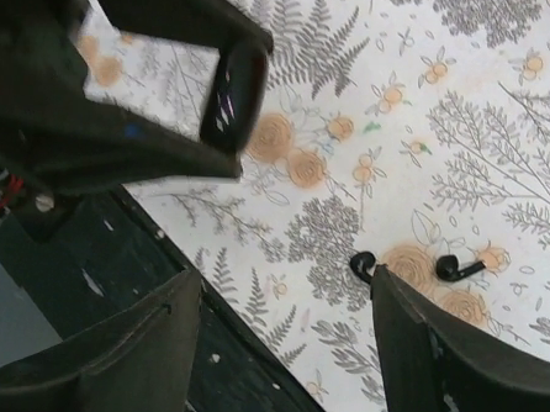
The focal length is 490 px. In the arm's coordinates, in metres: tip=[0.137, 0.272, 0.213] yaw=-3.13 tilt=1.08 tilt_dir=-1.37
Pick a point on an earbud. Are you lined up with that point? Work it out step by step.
Earbud: pixel (447, 268)
Where the gripper would land if lowered vertically: (385, 294)
Error right in the picture ≈ 0.041 m
Error up in the picture ≈ 0.016 m
Picture right, in the arm's axes = (cos(yaw), sin(yaw)) = (cos(-3.13), sin(-3.13)) = (-1.000, -0.012)
Picture up, in the arm's axes = (-sin(yaw), cos(yaw)) = (0.012, -1.000)
Move = error right · picture right + error up · picture up = 0.041 · (-1.000, -0.012) + 0.016 · (0.012, -1.000) = (-0.041, -0.016) m
New position = tip + move = (0.137, 0.272) + (-0.041, -0.016) = (0.096, 0.256) m
Distance to move = √((-0.041)² + (-0.016)²) = 0.044 m
Lined up (within 0.02 m)? 0.044 ≥ 0.02, so no
